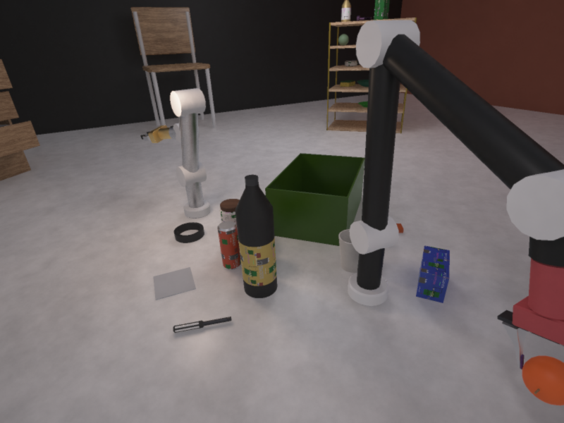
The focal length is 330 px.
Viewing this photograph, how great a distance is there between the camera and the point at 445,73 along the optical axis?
47.9 centimetres

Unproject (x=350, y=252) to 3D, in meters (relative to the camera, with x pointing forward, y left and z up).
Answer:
(0.863, -0.182, -0.108)

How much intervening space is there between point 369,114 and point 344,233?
1.246 ft

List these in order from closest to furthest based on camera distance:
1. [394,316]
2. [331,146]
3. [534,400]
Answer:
[534,400] < [394,316] < [331,146]

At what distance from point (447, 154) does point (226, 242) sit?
1.434 metres

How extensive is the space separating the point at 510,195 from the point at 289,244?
2.314 feet

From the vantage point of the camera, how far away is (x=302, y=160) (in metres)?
1.341

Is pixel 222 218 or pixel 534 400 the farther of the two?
pixel 222 218

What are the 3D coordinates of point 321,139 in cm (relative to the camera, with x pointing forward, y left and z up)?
(214.3, -25.8, 47.2)

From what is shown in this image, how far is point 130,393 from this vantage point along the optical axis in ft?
1.999

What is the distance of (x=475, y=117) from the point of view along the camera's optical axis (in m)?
0.432

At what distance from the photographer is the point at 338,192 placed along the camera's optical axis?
4.431 ft

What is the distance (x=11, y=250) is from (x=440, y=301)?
1306 millimetres

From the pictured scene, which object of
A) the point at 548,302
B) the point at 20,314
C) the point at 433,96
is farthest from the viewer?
the point at 20,314

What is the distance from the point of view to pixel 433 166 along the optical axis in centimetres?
161.9

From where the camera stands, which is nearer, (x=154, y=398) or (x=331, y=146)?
(x=154, y=398)

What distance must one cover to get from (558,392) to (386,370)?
0.275 m

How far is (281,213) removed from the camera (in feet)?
3.411

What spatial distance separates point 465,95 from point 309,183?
3.077 feet

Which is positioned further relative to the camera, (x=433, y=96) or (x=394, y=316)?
(x=394, y=316)

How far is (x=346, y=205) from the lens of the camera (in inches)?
37.42

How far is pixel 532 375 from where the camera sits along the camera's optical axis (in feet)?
1.423

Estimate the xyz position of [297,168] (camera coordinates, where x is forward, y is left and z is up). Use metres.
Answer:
(1.302, -0.061, 0.174)
